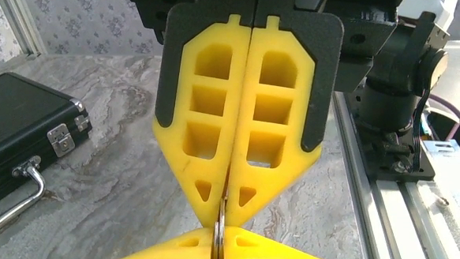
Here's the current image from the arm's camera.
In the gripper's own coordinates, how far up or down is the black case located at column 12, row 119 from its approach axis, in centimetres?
The gripper's vertical error to the black case located at column 12, row 119, expressed in its own frame, is 9 cm down.
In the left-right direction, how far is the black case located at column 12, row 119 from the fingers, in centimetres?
It's 26 cm to the left.
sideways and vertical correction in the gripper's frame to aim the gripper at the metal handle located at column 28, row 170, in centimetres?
The gripper should go 22 cm to the left and 13 cm down.
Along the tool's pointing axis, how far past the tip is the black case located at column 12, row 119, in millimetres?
283 mm or so.
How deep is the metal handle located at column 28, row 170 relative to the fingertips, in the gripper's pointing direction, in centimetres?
24 cm from the fingertips.
